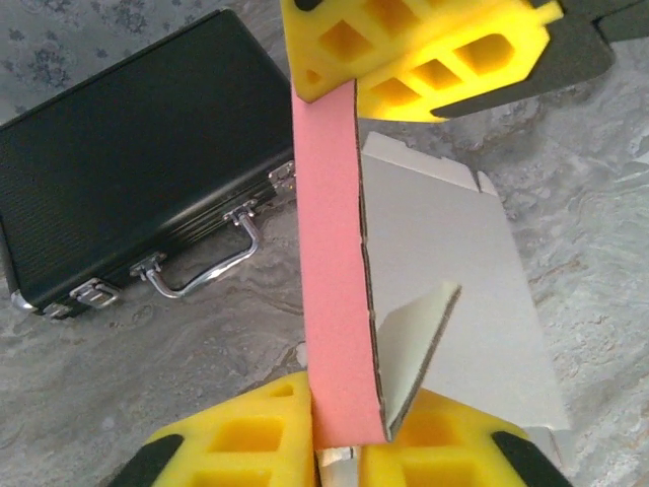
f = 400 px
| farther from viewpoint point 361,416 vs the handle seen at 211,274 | the handle seen at 211,274 |
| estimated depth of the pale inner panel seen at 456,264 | 12.9in |
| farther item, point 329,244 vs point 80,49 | point 80,49 |
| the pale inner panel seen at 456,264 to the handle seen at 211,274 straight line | 8.5in |
